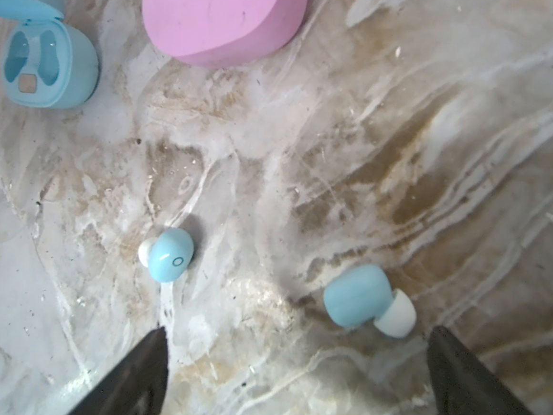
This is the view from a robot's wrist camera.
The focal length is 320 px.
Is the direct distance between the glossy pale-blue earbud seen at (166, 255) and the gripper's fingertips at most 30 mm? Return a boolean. false
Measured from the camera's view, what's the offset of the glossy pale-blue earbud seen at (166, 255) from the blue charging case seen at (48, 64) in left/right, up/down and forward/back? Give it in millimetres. right by 70 mm, down by 79 mm and back by 30 mm
